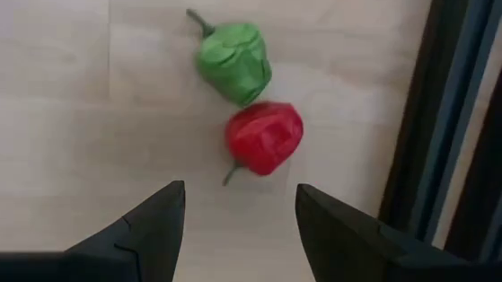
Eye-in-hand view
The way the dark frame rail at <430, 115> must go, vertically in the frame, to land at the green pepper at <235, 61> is up.
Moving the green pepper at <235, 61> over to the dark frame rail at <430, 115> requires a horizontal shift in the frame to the right.
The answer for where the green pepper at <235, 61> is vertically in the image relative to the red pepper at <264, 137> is up.
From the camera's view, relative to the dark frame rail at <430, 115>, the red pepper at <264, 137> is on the left.
